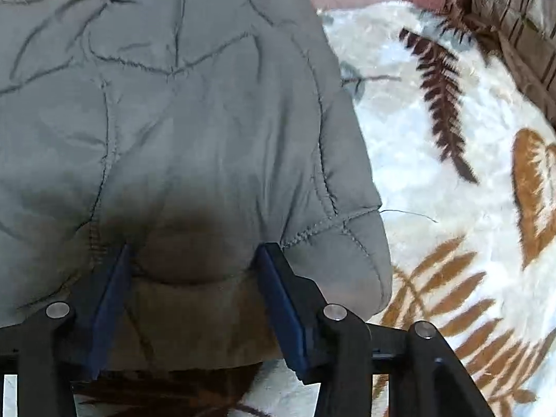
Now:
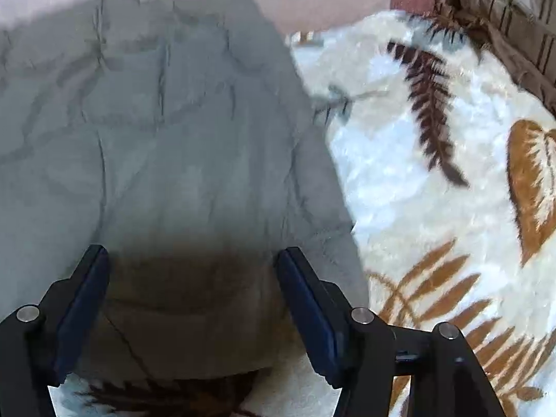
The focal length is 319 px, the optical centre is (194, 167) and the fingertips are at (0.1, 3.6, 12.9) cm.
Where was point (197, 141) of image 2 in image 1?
[216, 94]
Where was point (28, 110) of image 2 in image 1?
[20, 45]
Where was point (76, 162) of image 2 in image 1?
[74, 108]
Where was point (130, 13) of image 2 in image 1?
out of view
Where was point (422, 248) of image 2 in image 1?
[433, 240]
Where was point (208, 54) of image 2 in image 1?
[228, 2]
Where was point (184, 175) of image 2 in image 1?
[204, 130]
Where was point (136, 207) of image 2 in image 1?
[142, 164]
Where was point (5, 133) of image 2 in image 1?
out of view
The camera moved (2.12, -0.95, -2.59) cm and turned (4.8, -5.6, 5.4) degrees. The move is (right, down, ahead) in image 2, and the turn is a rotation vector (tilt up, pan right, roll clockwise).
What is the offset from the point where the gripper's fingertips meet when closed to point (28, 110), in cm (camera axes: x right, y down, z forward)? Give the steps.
In image 1: (20, 45)
Lens distortion: too large to triangulate
Estimated depth ≈ 18.6 cm
Right of the camera ≈ -10.8 cm
Down from the camera ≈ -3.7 cm
Offset = (right, down, depth) − fingertips = (-10.8, -3.7, 18.6) − (0.1, 3.6, 12.9) = (-10.9, -7.3, 5.7) cm
Between the fingers? no
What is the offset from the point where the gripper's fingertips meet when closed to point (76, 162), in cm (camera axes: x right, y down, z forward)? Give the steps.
In image 1: (74, 108)
Lens distortion: small
Without the rotation = (74, 108) rotated by (-4.8, 5.6, -5.4) degrees = (106, 146)
Shift in x = 106 − 76 = 30 px
Pixels from centre = 106 − 194 = -88 px
Depth = (focal length × move right − pixels from centre × move ahead) / shift = (319 × 2.12 − (-88) × (-2.59)) / 30 = (676.28 − 227.92) / 30 = 448.36 / 30 = 14.9 cm
Right of the camera ≈ -5.8 cm
Down from the camera ≈ -0.2 cm
Offset = (right, down, depth) − fingertips = (-5.8, -0.2, 14.9) − (0.1, 3.6, 12.9) = (-5.9, -3.8, 2.0) cm
Between the fingers? no
